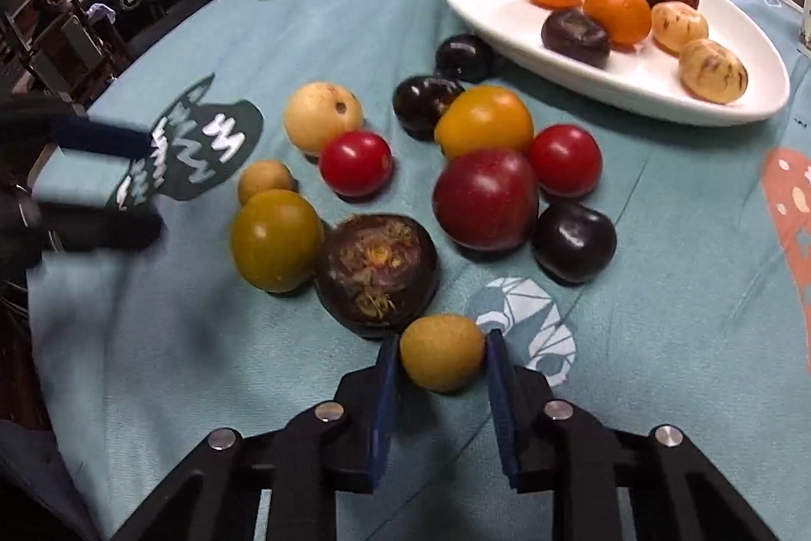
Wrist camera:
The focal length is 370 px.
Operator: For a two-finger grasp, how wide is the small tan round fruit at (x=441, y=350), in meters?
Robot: About 0.027 meters, judging by the image.
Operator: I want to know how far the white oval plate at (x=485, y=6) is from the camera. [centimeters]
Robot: Its depth is about 21.7 centimeters.
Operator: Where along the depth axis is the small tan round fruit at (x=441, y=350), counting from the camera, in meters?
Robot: Depth: 0.108 meters.
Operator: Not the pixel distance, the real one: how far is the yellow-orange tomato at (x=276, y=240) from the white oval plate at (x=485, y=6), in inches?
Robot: I'd say 8.3 inches.
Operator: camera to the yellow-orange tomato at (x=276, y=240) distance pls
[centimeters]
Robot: About 12.3 centimeters.
